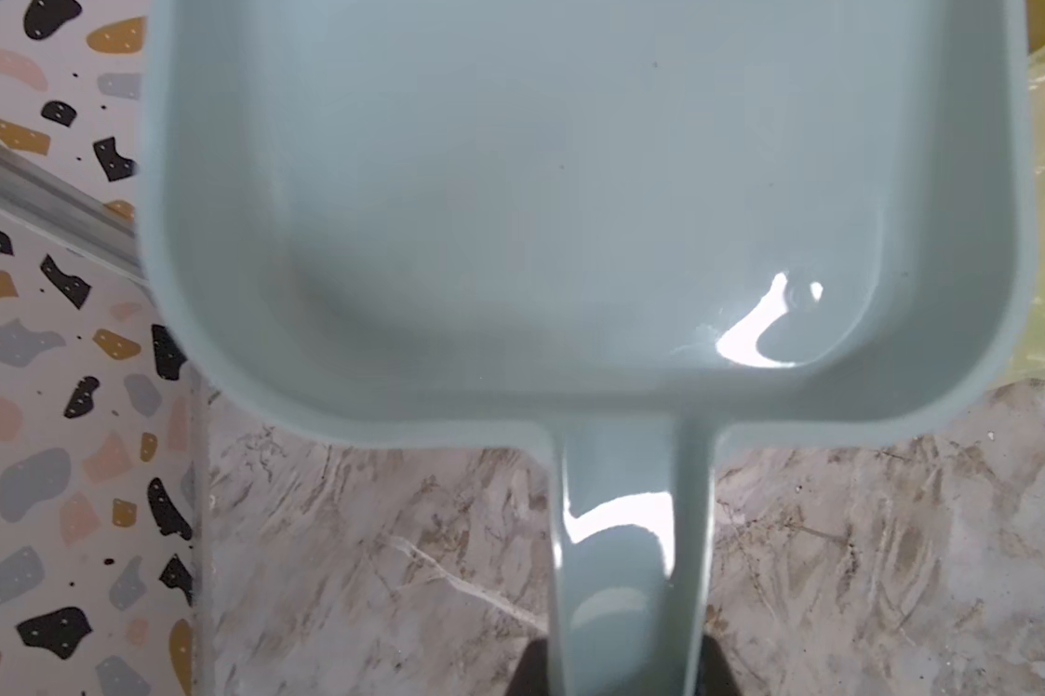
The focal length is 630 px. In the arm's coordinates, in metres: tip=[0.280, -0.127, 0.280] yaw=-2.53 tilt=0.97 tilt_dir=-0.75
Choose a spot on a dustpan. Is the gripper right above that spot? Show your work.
Dustpan: at (584, 143)
Spot straight below the gripper: (608, 688)
Offset right in the picture ≈ 0.005 m (measured parallel to the ground, though from here the point appears left of the landing spot)
Offset up in the picture ≈ 0.072 m
Picture right, in the arm's axes = (cos(yaw), sin(yaw)) = (cos(-2.53), sin(-2.53)) = (-0.819, -0.574)
Picture up, in the arm's axes = (-sin(yaw), cos(yaw)) = (0.574, -0.819)
Move = offset right × picture right + offset up × picture up = 0.005 × (-0.819, -0.574) + 0.072 × (0.574, -0.819) = (0.037, -0.062) m
Goal = tip + move = (0.280, -0.127) + (0.037, -0.062) = (0.317, -0.189) m
Distance to move = √(0.037² + (-0.062)²) = 0.072 m
Lined up (within 0.02 m)? 0.072 ≥ 0.02, so no
